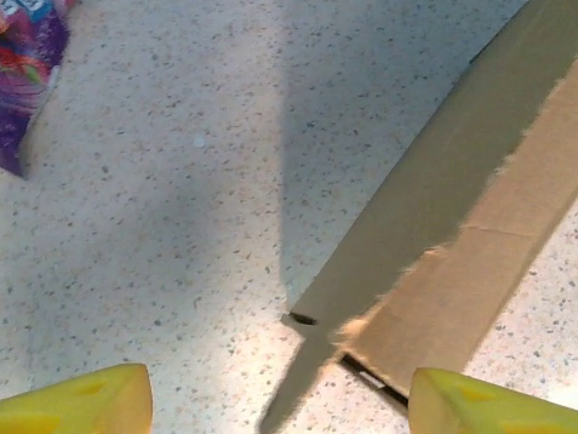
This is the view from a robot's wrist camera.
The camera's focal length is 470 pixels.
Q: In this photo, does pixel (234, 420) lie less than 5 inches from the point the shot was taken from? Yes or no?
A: No
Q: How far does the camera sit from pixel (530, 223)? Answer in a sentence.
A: Along the camera's viewing axis, pixel (530, 223) is 160 millimeters out.
